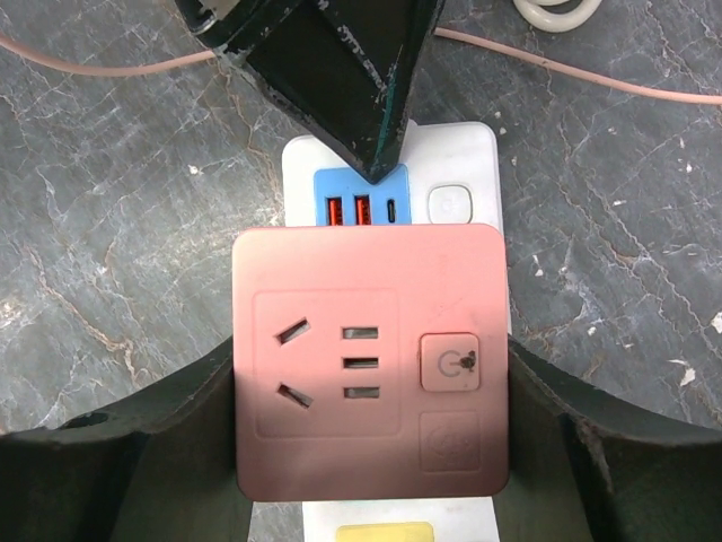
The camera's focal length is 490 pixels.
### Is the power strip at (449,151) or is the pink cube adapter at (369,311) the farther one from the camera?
The power strip.

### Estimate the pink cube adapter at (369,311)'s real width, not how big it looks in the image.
Roughly 0.058 m.

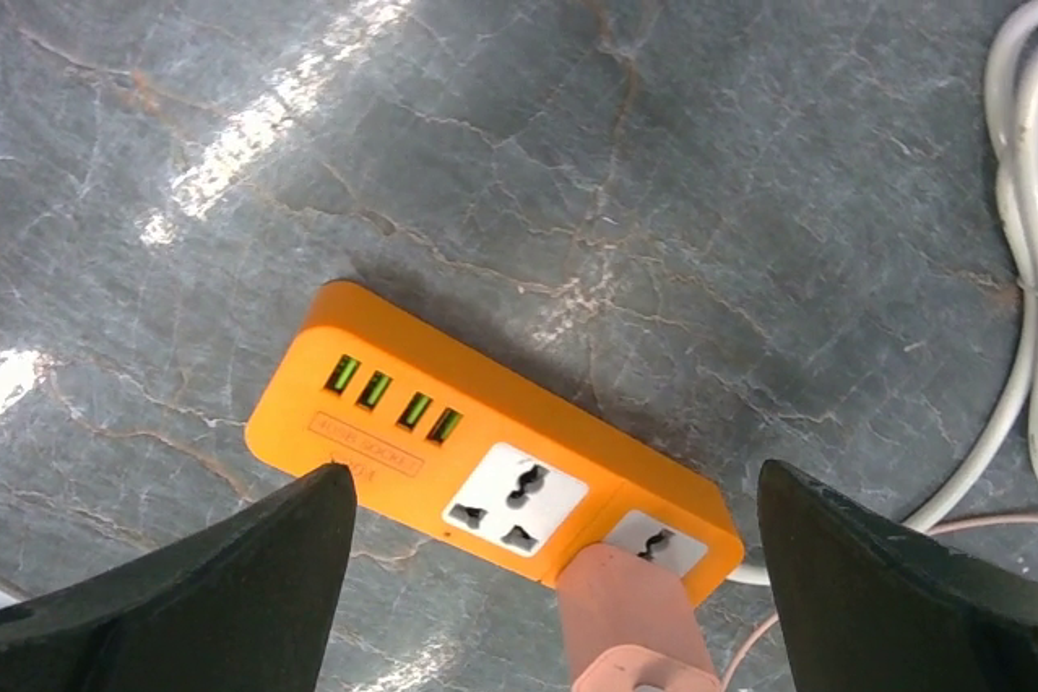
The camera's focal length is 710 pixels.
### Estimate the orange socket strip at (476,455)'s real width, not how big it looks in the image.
Roughly 0.056 m.

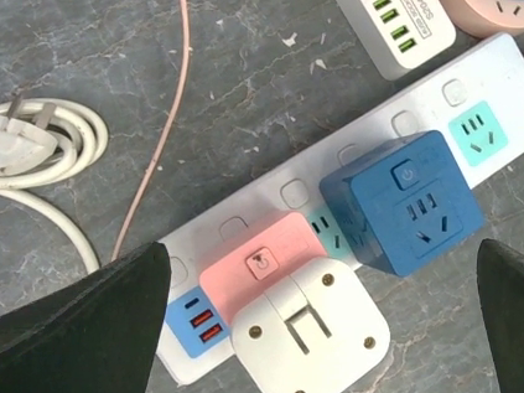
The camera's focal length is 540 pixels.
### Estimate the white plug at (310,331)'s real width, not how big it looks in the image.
Roughly 0.064 m.

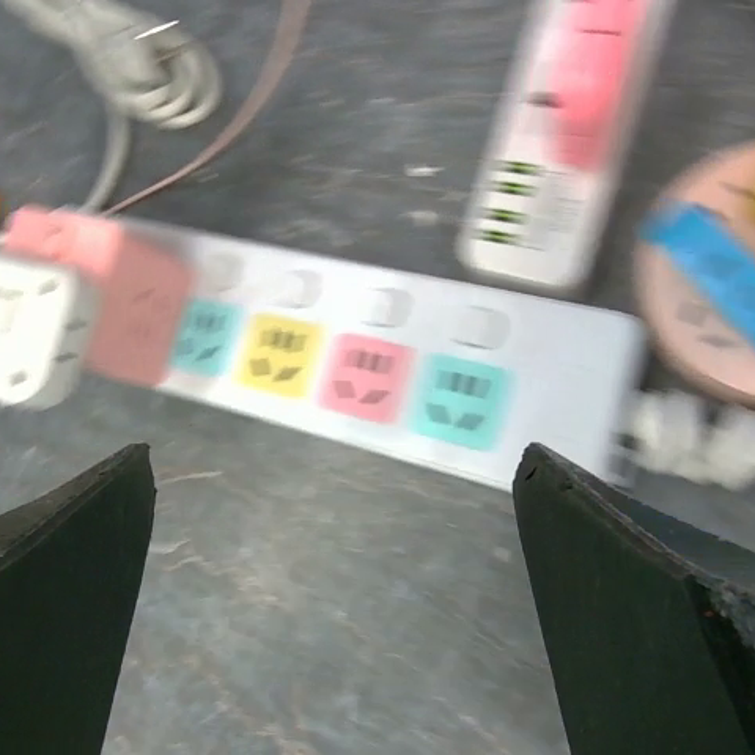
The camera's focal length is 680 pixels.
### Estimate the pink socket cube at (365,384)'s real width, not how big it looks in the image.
Roughly 0.034 m.

